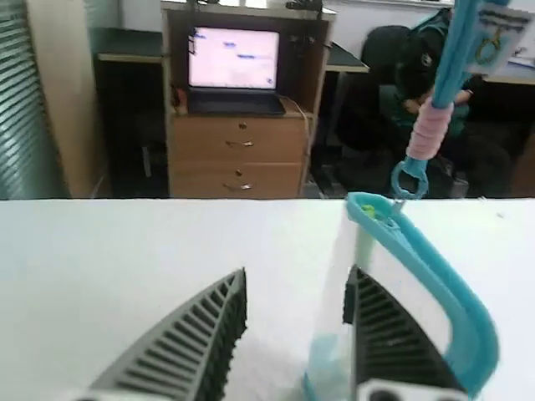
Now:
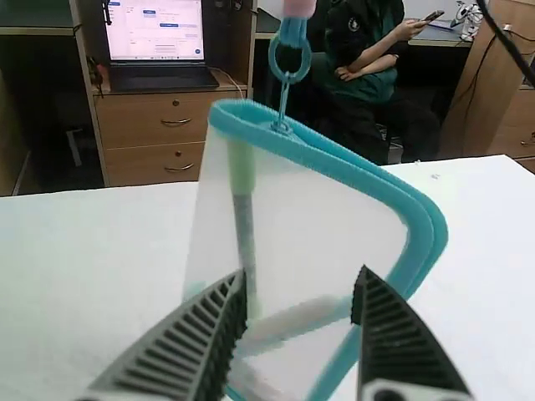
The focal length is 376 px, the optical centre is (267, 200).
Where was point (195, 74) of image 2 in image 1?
[264, 101]
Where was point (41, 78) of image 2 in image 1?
[128, 98]
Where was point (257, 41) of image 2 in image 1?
[327, 73]
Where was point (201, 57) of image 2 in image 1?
[273, 86]
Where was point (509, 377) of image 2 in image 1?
out of view
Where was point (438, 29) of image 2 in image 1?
[519, 67]
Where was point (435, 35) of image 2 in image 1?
[515, 72]
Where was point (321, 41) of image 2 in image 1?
[391, 74]
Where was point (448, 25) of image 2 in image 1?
[530, 63]
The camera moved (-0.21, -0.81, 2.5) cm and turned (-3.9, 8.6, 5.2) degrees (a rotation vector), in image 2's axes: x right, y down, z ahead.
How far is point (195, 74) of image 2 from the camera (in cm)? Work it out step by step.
Same point in image 1: (264, 101)
Lens distortion: small
With the camera's turn undone = (264, 101) rotated by (3.9, -8.6, -5.2) degrees = (196, 75)
Disparity in x = 196 - 195 = 1 px, too small to triangulate
Depth ~ 135.5 cm
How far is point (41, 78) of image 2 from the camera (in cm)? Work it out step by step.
Same point in image 1: (128, 98)
Lens distortion: small
With the camera's turn undone = (128, 98) rotated by (3.9, -8.6, -5.2) degrees = (45, 78)
Disparity in x = 45 - 41 = 4 px, too small to triangulate
Depth ~ 148.9 cm
